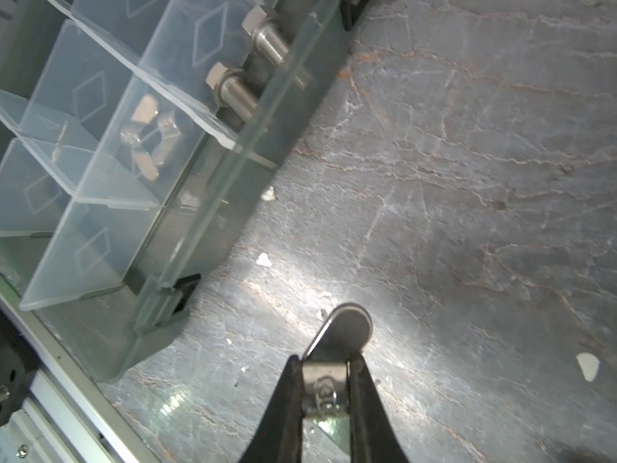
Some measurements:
<question>For this image, determine the depth of the silver wing nut seen at (348, 326).</question>
<answer>9.0 cm</answer>
<question>For this image, determine the depth of the spot at (534, 378).</question>
<answer>12.8 cm</answer>
<question>For this image, determine the depth of the spot at (593, 315).</question>
<answer>11.9 cm</answer>
